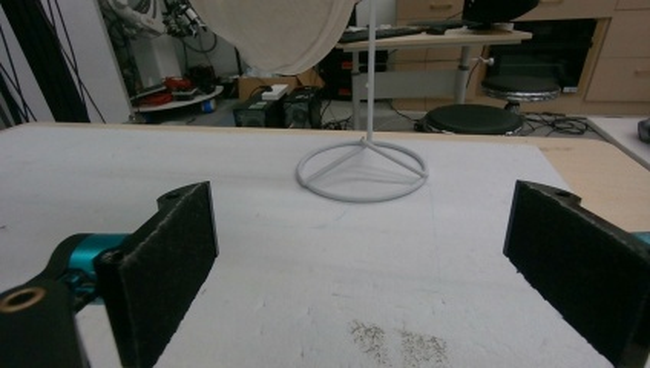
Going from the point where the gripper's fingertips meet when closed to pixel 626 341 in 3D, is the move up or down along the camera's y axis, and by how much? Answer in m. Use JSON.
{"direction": "down", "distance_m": 0.024}

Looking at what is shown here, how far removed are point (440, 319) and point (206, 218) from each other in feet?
0.497

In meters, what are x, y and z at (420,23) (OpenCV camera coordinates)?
(0.502, -0.836, 1.737)

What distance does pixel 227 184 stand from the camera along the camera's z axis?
0.340 meters

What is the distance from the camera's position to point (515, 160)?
35.3 centimetres

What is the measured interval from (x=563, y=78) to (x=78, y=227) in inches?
114.83

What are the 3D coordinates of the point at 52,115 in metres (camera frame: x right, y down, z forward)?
(-1.007, -0.251, 1.224)

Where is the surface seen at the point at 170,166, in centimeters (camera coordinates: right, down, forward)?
(-17.9, -2.0, 38.7)

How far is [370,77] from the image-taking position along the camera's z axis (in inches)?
12.29

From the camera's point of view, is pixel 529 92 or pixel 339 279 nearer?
pixel 339 279

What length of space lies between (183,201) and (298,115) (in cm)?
175.3

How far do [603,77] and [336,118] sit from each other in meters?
1.823

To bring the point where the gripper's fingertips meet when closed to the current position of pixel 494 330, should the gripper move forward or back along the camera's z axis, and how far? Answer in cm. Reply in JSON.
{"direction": "forward", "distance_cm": 6.6}

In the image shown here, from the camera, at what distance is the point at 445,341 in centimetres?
17.5

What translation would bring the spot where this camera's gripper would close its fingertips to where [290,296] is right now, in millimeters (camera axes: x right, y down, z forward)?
(-30, 64, 95)

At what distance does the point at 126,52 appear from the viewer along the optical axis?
251.6cm

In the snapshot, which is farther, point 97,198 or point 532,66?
point 532,66

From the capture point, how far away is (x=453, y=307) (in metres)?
0.194

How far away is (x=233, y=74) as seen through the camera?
320.8 centimetres

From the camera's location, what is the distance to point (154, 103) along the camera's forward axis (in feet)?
8.398

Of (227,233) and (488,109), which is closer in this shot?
(227,233)

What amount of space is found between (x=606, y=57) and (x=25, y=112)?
3.111m

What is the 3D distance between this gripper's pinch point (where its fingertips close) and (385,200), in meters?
0.191

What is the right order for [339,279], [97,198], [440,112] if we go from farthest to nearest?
[440,112], [97,198], [339,279]

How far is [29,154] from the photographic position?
0.450 metres

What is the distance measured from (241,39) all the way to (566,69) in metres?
2.827

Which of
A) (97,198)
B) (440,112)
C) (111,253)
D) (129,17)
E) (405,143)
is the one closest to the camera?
(111,253)
